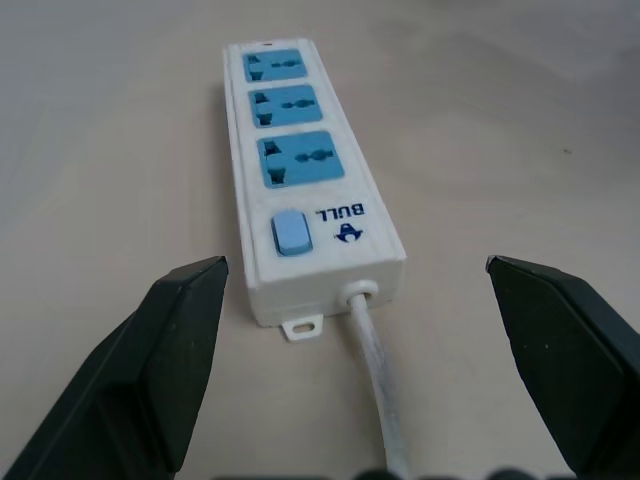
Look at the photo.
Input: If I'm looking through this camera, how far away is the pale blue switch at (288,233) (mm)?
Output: 139 mm.
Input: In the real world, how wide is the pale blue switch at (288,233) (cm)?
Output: 1.3 cm.
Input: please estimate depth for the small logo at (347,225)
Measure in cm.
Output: 14.4 cm.
